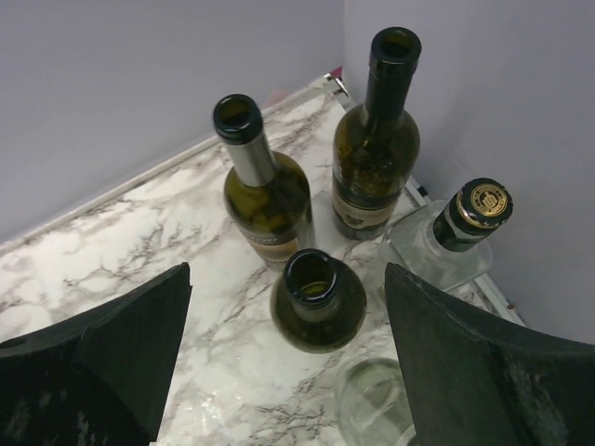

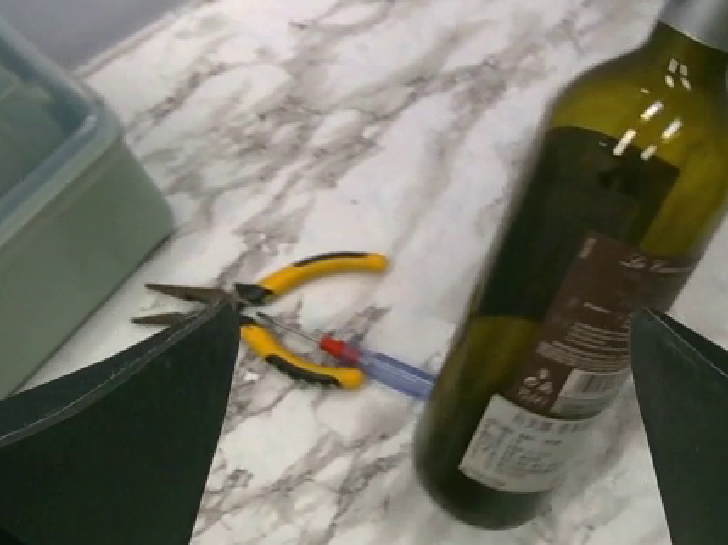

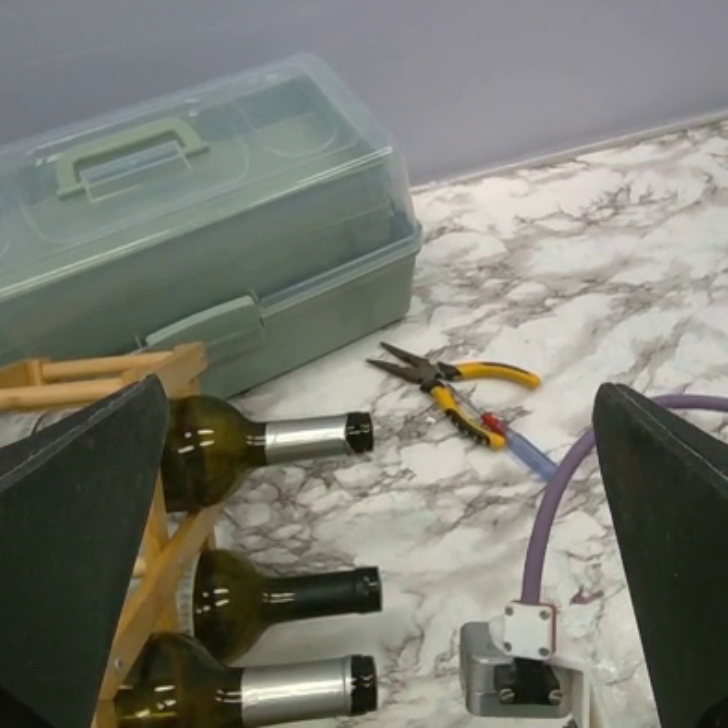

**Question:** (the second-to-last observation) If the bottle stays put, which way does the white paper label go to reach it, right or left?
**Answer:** Right.

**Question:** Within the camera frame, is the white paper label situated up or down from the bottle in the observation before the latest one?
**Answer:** Down.

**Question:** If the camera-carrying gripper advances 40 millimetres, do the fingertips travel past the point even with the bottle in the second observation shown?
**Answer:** Nope.

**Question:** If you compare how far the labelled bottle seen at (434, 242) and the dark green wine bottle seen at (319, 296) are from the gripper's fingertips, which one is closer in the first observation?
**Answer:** The dark green wine bottle.

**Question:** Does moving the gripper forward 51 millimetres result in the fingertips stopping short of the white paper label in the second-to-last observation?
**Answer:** Nope.

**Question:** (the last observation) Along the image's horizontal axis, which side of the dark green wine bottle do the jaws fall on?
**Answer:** Right.

